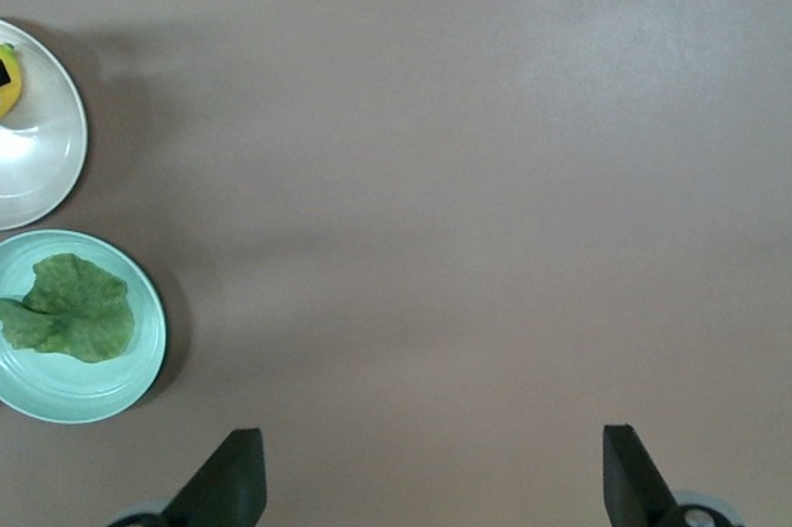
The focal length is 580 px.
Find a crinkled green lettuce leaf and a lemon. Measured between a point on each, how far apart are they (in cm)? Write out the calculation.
Crinkled green lettuce leaf: pixel (73, 313), depth: about 56.4 cm
Lemon: pixel (8, 75), depth: about 51.8 cm
Offset across the image: about 22.5 cm
Depth offset = 56.4 - 51.8 = 4.6 cm
Total distance = sqrt(offset across the image^2 + depth offset^2) = sqrt(22.5^2 + 4.6^2) = 23.0 cm
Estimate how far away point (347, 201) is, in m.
0.567
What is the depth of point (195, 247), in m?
0.571
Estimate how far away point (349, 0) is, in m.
0.540
